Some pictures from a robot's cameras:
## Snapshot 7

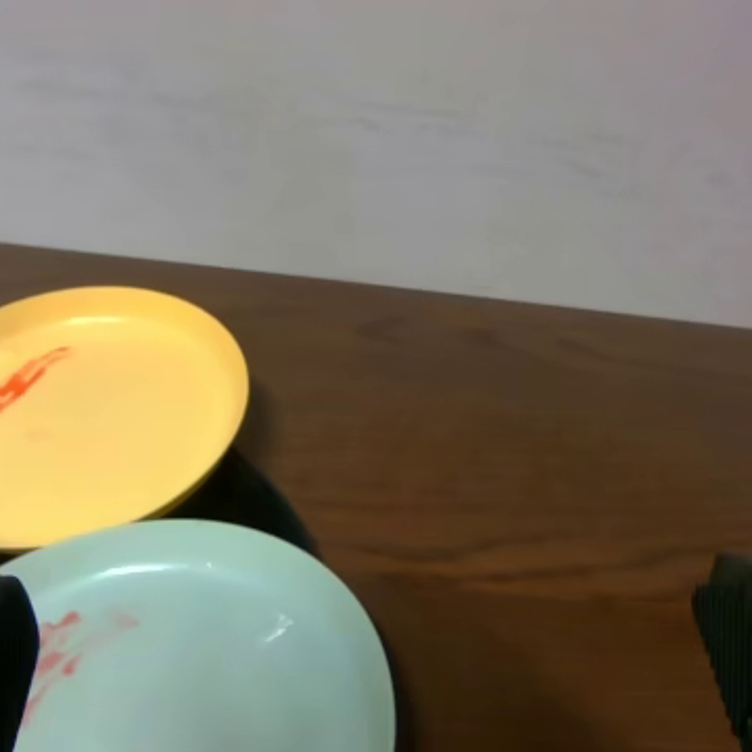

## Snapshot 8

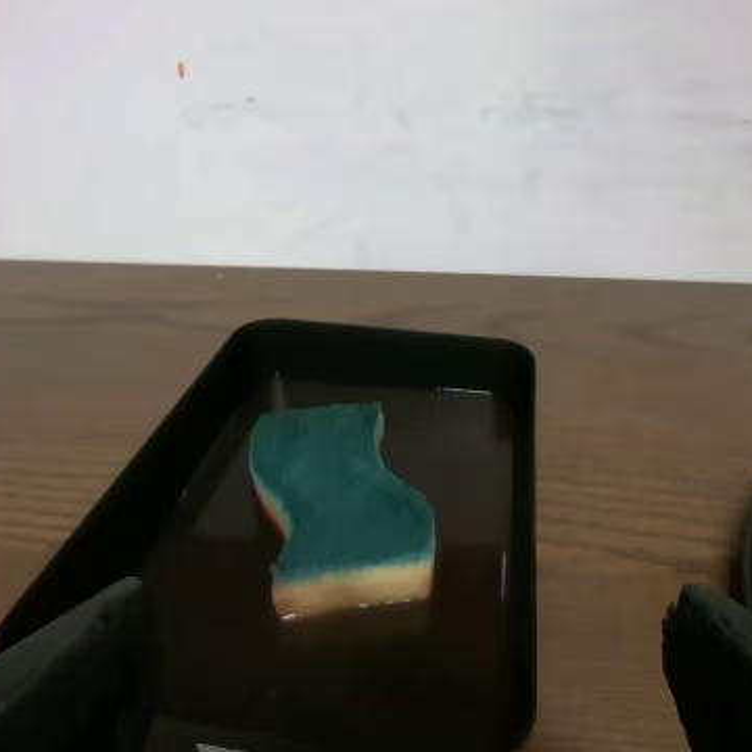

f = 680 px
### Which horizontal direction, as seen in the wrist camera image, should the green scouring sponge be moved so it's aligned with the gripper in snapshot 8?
right

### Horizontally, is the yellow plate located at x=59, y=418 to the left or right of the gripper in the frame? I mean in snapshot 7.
left

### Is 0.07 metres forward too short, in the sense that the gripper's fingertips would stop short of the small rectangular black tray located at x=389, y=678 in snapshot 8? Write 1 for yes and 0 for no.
1

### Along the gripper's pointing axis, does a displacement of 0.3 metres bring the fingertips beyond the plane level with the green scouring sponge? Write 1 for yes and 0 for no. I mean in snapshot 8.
1

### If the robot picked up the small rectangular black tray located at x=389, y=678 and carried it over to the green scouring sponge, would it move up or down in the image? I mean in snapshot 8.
up

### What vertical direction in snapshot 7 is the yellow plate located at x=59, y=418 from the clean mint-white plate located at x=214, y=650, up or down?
up

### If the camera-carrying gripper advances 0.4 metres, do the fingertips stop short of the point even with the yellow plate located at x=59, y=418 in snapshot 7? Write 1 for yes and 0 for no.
0

